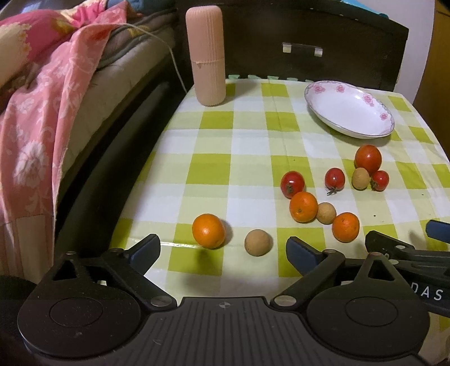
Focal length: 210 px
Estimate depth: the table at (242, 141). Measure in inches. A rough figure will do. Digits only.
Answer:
12
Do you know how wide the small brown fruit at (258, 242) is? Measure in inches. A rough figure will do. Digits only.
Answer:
1
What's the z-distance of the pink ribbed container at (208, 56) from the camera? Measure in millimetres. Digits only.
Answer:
293
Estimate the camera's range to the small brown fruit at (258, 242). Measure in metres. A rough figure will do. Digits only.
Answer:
0.20
